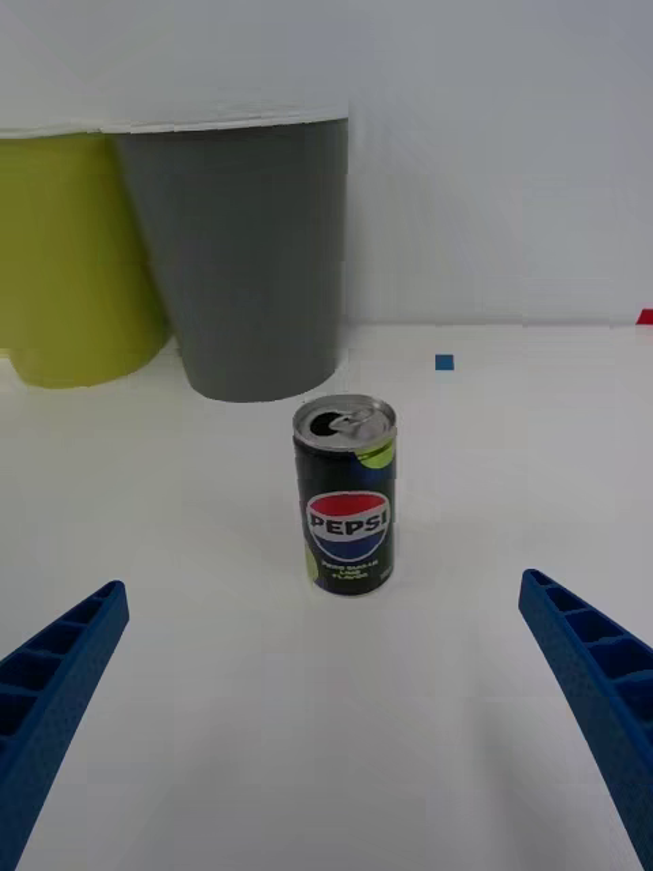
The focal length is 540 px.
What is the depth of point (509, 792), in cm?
21.1
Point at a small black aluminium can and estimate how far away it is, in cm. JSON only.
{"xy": [346, 460], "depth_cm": 24.7}
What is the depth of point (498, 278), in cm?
59.9
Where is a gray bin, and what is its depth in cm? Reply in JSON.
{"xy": [248, 259], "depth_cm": 41.6}
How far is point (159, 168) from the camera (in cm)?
37.7
